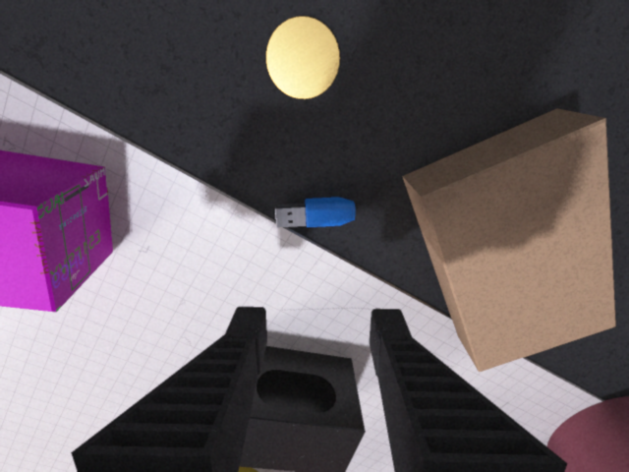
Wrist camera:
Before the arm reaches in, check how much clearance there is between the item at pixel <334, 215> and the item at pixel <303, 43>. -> Roughly 0.038 m
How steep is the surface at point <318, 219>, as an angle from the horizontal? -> Roughly 3°
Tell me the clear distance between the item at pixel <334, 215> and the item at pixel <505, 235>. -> Roughly 0.021 m
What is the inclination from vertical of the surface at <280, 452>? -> Roughly 90°
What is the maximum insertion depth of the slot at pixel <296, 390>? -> Roughly 0.010 m
